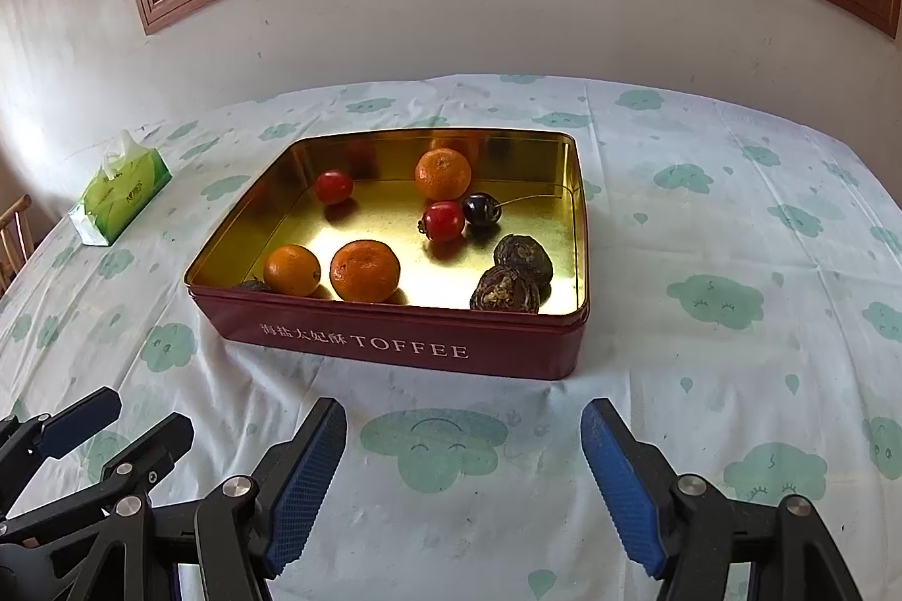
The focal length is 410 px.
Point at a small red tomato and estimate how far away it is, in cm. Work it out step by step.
Position in the image: (440, 221)
Edges: (419, 221), (465, 221)
Span in pixels = 465 - 419 = 46 px
Physical span ≈ 3.1 cm
Distance = focal length × physical span / span in pixels = 410 × 3.1 / 46 = 27.6 cm
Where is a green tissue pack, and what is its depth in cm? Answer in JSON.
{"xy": [133, 174], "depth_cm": 36.2}
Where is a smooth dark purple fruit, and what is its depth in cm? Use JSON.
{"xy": [481, 209], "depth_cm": 27.3}
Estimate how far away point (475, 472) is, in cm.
17.6
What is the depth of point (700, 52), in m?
0.482
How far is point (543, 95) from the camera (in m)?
0.451
